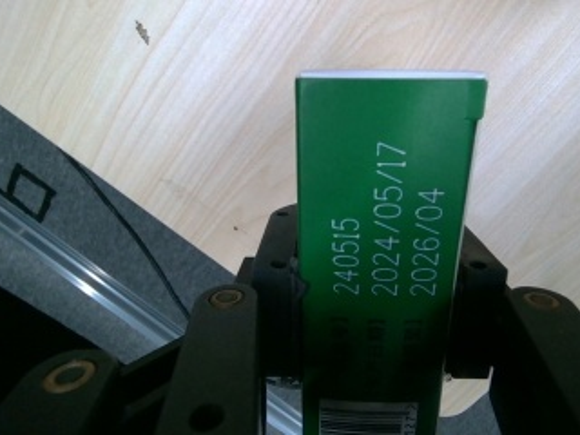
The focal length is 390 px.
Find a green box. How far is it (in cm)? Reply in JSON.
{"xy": [386, 122], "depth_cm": 6.6}
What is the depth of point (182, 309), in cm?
108.7
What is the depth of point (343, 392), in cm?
8.5
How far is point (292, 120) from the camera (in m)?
0.278
